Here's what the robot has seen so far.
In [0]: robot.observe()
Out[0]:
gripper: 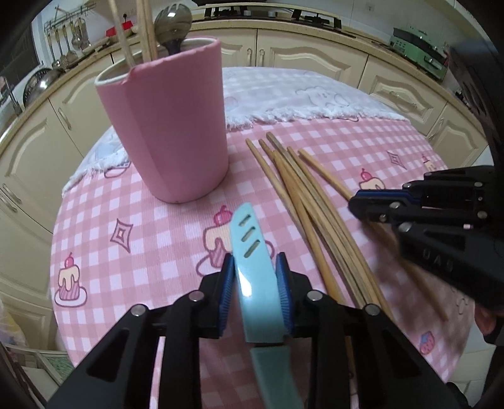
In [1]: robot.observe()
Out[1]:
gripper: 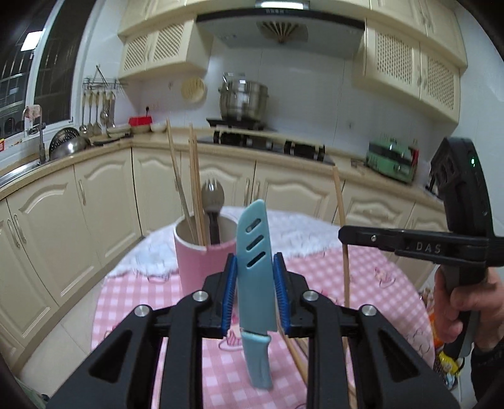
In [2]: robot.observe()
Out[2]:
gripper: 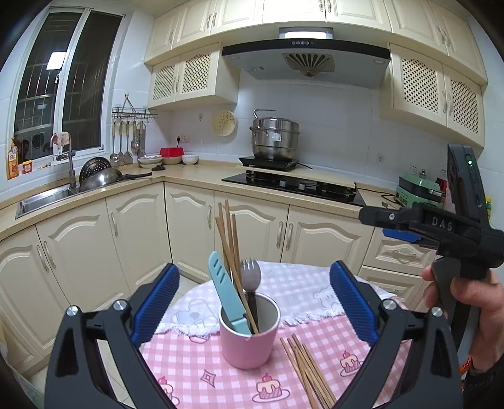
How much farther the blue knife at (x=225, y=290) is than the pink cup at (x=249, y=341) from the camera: 1.8 inches.
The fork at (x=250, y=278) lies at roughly 10.3 inches from the camera.
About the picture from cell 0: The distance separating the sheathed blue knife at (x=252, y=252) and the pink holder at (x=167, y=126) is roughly 3.5 inches.
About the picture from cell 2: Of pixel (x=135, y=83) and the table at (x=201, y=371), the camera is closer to the table at (x=201, y=371).
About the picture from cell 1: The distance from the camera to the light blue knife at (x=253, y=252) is 4.5 inches.
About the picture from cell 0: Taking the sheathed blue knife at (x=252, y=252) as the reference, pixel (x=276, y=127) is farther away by 3.1 inches.
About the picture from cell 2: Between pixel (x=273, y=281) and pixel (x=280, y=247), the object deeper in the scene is pixel (x=280, y=247).
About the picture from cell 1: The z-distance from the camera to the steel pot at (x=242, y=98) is 36.4 inches.
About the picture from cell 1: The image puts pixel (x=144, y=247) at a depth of 12.6 inches.
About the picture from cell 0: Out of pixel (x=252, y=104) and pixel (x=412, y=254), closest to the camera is pixel (x=412, y=254).
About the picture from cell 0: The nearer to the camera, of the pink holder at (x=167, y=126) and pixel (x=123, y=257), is the pink holder at (x=167, y=126).
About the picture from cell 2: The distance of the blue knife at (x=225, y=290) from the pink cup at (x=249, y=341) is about 3.0 inches.
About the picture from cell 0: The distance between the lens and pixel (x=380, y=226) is 5.7 inches.
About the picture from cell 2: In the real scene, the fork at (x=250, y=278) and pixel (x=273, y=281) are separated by 7.8 inches, point to point.
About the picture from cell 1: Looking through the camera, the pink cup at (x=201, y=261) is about 7.4 inches away.
